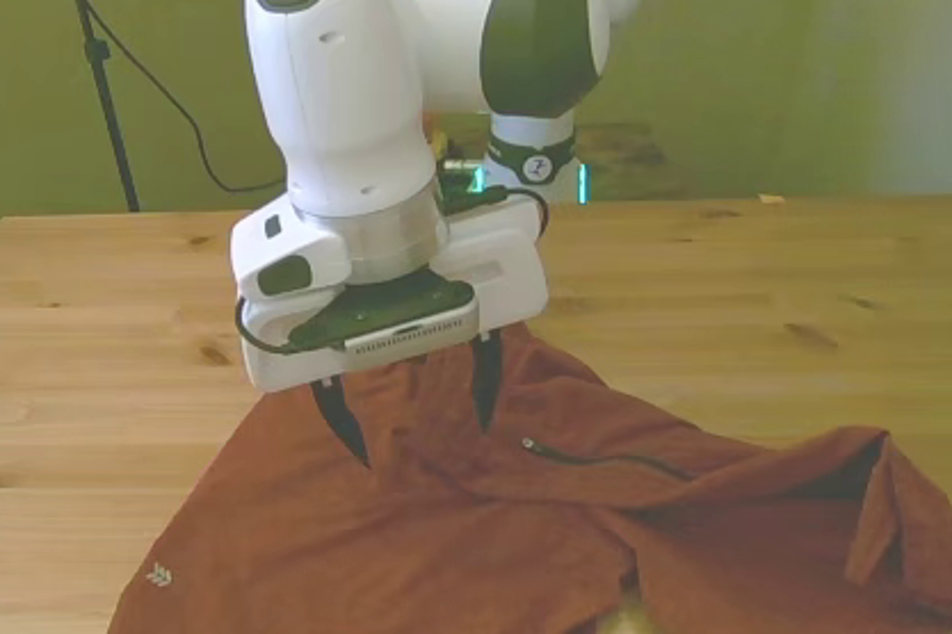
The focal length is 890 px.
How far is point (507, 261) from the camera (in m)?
0.556
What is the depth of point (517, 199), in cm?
55.1
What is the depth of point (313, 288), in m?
0.526
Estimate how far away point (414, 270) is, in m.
0.535
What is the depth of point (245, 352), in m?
0.549
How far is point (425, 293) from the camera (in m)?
0.557
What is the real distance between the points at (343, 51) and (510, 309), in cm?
21.5
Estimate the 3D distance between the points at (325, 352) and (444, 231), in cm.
10.9
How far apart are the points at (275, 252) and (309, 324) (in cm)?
6.3
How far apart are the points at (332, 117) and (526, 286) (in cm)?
18.4
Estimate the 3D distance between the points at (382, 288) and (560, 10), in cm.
18.7
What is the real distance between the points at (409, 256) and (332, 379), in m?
0.121
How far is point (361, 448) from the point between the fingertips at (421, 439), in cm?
4.7
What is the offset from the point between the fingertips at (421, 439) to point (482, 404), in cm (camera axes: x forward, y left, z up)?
-2.1, -4.3, 2.8
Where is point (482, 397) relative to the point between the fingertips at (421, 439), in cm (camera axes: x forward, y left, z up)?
-2.4, -4.3, 3.3
